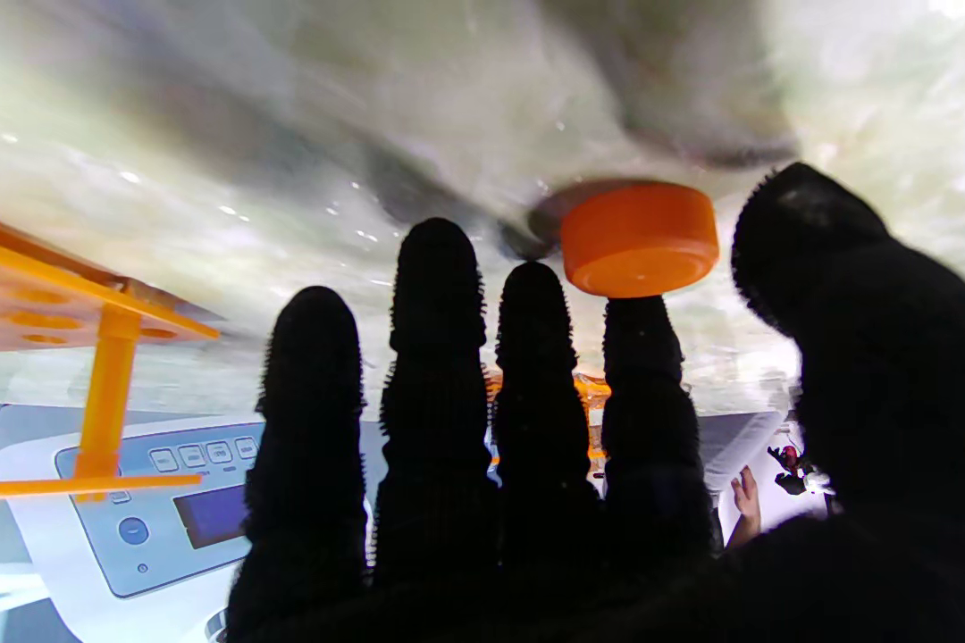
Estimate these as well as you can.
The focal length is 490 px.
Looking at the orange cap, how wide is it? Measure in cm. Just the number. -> 3.1
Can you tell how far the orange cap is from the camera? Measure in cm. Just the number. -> 9.4
